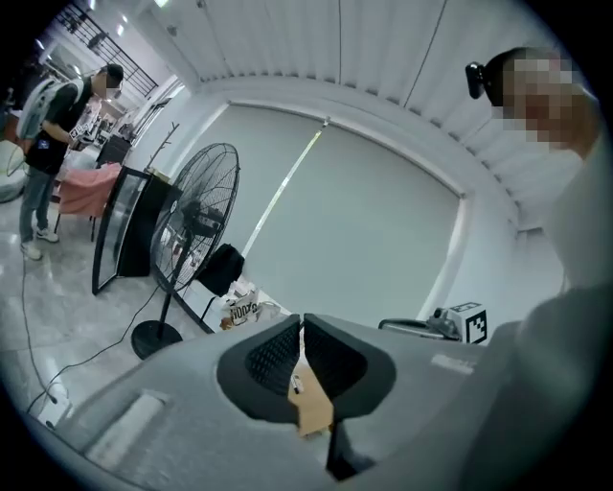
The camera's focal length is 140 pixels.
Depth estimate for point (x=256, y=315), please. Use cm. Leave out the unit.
116.8
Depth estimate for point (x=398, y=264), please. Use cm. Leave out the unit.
121.1
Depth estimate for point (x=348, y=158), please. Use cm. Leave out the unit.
138.8
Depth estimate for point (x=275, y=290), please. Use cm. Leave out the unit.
134.8
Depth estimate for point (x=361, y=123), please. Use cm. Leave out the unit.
128.0
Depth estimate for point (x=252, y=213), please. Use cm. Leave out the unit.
147.1
